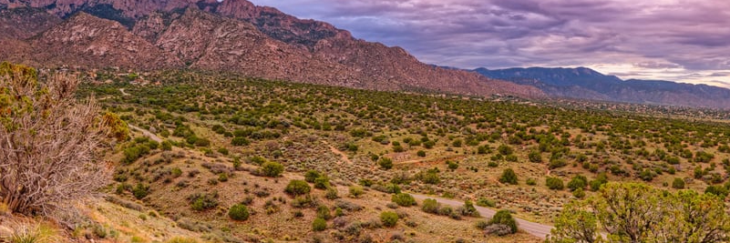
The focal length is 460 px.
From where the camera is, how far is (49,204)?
9.12 metres

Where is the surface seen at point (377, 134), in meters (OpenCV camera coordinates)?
(1.11, 1.46, 54.67)

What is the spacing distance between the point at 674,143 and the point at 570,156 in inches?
547

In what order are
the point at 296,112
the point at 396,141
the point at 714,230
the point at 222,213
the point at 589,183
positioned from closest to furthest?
the point at 714,230, the point at 222,213, the point at 589,183, the point at 396,141, the point at 296,112

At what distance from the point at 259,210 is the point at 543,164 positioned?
1169 inches

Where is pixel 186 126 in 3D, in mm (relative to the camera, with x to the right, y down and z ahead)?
(-20589, 541, 50506)

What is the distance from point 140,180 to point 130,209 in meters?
11.2

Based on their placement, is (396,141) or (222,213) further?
(396,141)

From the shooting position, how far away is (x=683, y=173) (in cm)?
4395

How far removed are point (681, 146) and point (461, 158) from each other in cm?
2240

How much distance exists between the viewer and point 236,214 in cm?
2651

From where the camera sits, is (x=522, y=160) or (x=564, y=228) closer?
(x=564, y=228)

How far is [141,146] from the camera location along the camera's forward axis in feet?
118

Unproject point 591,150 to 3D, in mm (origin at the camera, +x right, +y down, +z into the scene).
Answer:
(21479, 2783, 49143)

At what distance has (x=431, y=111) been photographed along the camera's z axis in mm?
68591

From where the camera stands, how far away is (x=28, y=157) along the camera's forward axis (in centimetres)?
879

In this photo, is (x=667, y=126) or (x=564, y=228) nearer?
(x=564, y=228)

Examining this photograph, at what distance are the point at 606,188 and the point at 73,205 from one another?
13548 mm

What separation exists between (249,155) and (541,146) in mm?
29428

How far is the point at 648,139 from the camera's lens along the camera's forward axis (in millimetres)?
55318

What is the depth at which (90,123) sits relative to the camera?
983cm

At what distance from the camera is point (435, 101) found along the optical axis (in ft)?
268

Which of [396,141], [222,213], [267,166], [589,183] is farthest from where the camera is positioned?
[396,141]
